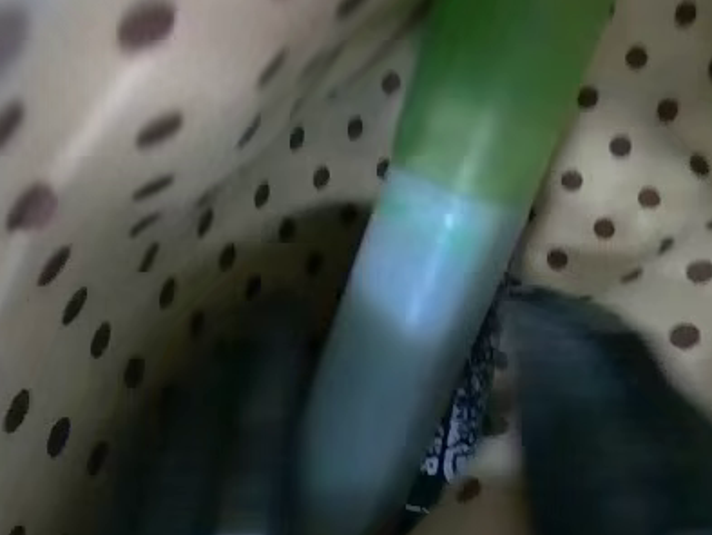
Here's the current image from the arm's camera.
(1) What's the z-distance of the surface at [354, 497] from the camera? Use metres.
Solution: Maybe 0.088 metres.
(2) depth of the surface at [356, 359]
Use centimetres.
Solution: That's 8.9 centimetres.
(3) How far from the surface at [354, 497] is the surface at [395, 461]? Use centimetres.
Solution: Roughly 0.7 centimetres in a straight line.
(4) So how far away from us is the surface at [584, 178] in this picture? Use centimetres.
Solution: 11.3 centimetres or so.
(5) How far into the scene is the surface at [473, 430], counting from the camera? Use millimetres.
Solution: Estimated at 101 millimetres.
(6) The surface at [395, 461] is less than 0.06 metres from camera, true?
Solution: No
